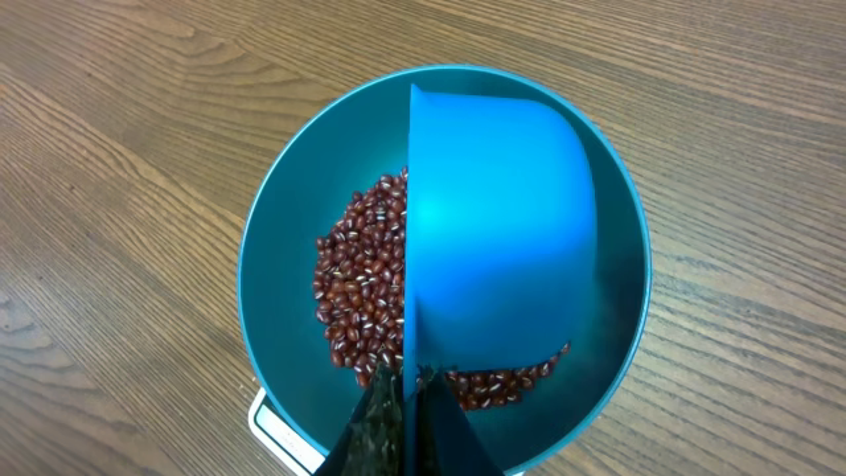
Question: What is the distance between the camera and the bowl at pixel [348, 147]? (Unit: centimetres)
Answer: The camera is 21.7 centimetres from the bowl at pixel [348, 147].

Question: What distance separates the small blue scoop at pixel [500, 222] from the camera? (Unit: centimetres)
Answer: Estimated at 9.0 centimetres.

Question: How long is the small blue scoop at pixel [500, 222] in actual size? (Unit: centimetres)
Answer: Maybe 6.8 centimetres.

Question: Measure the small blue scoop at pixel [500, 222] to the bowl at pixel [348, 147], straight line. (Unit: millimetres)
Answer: Looks like 144 millimetres.

